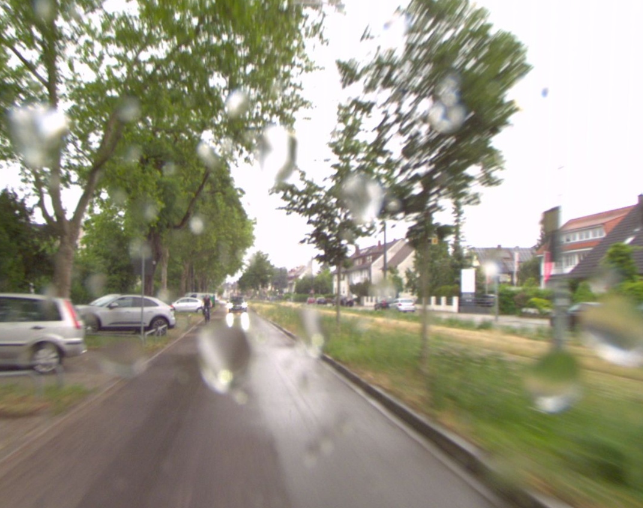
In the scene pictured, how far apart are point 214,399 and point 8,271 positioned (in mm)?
16284

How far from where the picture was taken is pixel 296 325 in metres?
22.9

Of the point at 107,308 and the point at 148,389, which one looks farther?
the point at 107,308

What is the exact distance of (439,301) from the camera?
59.1 metres

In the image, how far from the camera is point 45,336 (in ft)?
31.2

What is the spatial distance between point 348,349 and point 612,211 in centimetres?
7594

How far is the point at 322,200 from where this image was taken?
16.7m

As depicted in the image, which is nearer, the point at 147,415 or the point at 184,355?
the point at 147,415

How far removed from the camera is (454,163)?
8637mm

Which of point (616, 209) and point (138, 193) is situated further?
point (616, 209)

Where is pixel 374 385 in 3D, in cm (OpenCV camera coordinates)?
(79, 216, 905)

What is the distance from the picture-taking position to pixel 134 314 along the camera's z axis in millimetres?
20053

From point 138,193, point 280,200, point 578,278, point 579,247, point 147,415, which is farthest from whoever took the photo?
point 579,247

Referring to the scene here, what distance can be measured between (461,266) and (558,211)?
52.1 m

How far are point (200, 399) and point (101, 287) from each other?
3383 cm

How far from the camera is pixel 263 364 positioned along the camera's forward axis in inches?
494

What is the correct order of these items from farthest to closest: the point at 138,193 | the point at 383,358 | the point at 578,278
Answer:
the point at 578,278
the point at 138,193
the point at 383,358

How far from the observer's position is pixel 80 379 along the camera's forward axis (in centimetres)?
1004

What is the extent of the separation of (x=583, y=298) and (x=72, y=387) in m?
31.4

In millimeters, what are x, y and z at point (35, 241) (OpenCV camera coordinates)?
(-14589, -691, 25796)

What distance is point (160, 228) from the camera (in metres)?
27.0

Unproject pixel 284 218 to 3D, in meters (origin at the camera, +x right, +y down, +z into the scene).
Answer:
(-1.31, -1.06, 16.96)

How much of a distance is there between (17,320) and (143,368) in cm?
338
